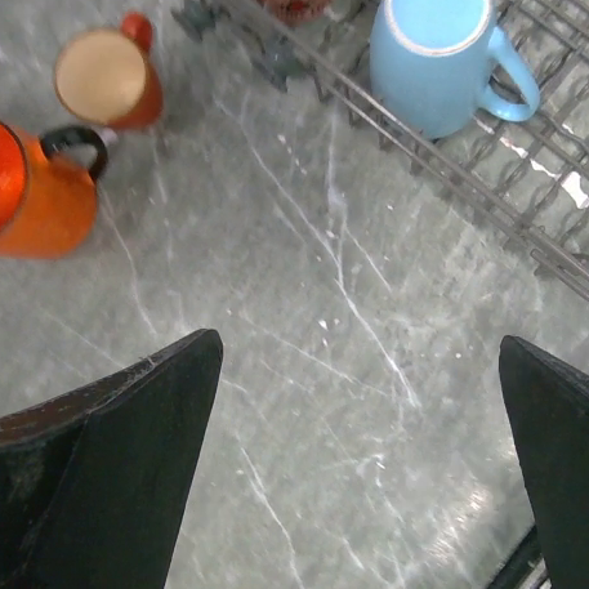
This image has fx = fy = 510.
Prompt: Going straight to the light blue mug at (437, 44) from the large orange mug at (25, 202), does the wrist move toward the image's left or right side?
1) left
2) right
Response: 2)

Prompt: Relative to the large orange mug at (25, 202), is the camera's pointing error a rightward one?
1) no
2) yes
Response: 2)

Prompt: If the arm was aimed at the small orange mug at (105, 79) but stopped at the light blue mug at (437, 44), on which side of its target did it miss, left or right?
1) right
2) left
Response: 1)

Prompt: After turning the picture upside down, would the light blue mug at (437, 44) end up nearer the bottom edge than the dark handle?
1) yes
2) no
Response: 1)

Prompt: Which side of the dark handle is its far side from the gripper, right or left, as the camera sees it?
1) left
2) right
Response: 1)

Prompt: Scanning this photo from top to bottom, which of the dark handle or the light blue mug at (437, 44) do you reach last?
1) the dark handle
2) the light blue mug
Response: 1)

